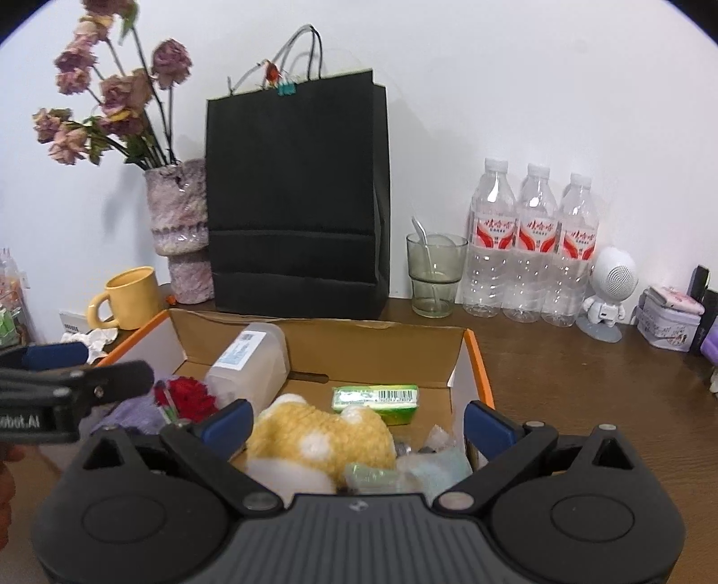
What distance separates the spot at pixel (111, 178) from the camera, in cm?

around 57.0 cm

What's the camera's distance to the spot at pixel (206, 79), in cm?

around 42.5 cm

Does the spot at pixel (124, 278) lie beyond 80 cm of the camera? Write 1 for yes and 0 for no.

0

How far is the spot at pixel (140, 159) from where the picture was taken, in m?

around 0.399 m

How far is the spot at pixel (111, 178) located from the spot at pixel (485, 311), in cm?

around 84.7 cm

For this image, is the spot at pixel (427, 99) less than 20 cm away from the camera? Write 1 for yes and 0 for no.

0

